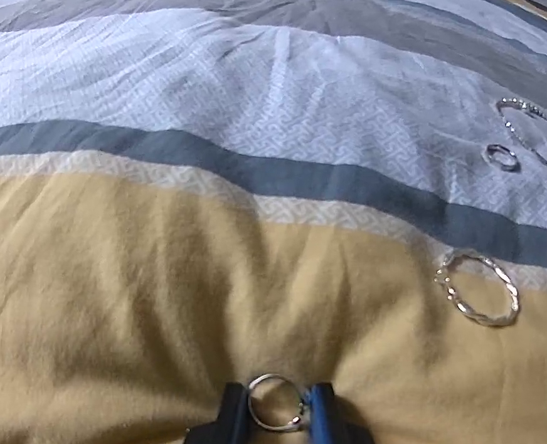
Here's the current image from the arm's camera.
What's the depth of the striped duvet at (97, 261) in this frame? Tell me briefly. Seen from the camera, the striped duvet at (97, 261) lies at a depth of 115 millimetres.
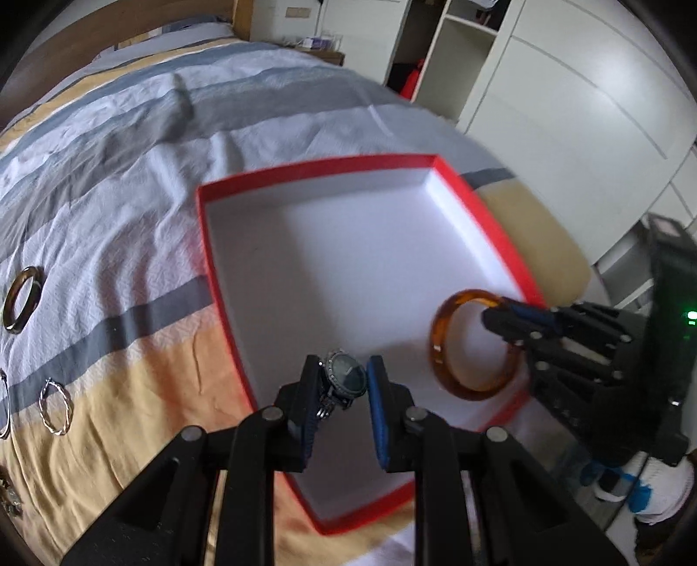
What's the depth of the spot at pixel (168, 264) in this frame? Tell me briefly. Seen from the camera, the spot at pixel (168, 264) lies at a depth of 156 millimetres.
